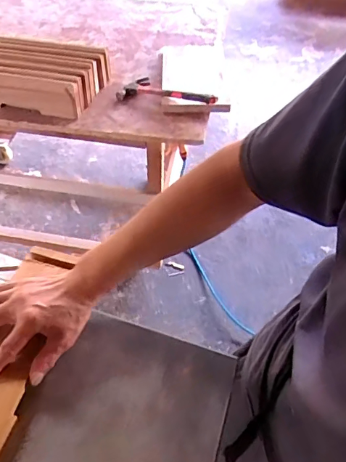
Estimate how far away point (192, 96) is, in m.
1.104
